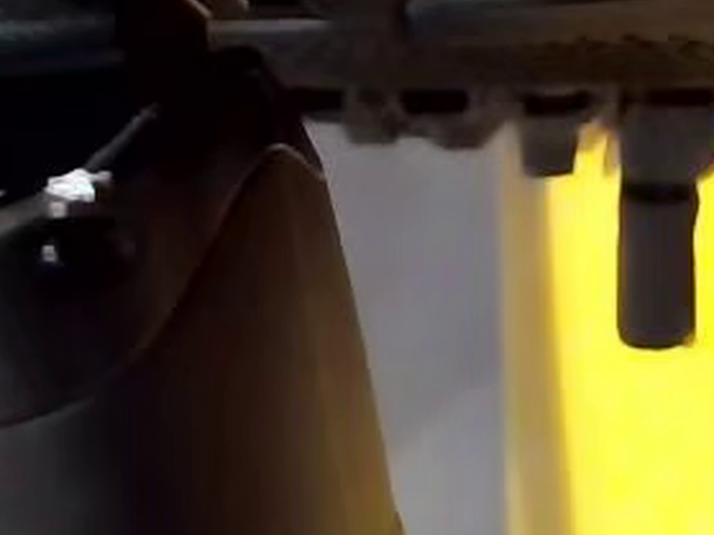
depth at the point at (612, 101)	10 cm
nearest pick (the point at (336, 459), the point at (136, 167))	the point at (136, 167)
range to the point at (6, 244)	5 cm
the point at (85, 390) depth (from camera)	5 cm
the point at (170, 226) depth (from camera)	6 cm
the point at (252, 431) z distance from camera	6 cm
